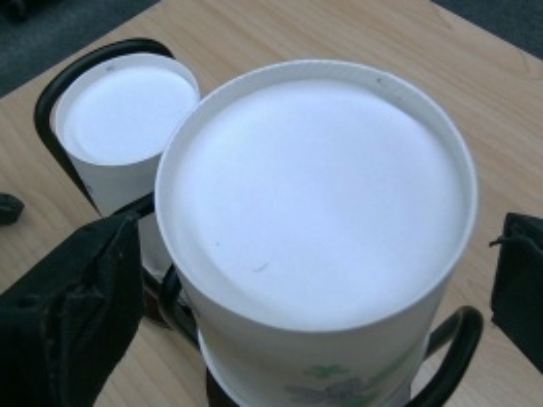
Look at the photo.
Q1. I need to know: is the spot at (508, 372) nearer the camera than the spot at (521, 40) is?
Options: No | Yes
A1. Yes

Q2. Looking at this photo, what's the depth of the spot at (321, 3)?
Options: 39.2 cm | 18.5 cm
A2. 39.2 cm

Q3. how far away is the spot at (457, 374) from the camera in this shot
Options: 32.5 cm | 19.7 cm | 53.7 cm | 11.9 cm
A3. 11.9 cm

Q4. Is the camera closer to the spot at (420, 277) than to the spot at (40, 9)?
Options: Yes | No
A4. Yes

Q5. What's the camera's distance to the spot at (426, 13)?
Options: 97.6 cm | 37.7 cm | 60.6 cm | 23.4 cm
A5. 37.7 cm

